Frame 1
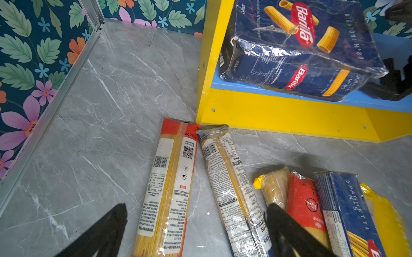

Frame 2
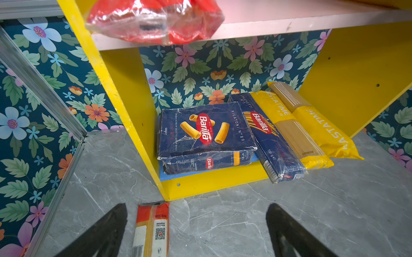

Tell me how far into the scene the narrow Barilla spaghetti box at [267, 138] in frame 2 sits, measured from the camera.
32.7 cm, roughly.
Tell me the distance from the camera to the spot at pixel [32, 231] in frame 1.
Estimated at 24.4 cm.
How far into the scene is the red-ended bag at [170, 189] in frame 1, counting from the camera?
About 26.5 cm.
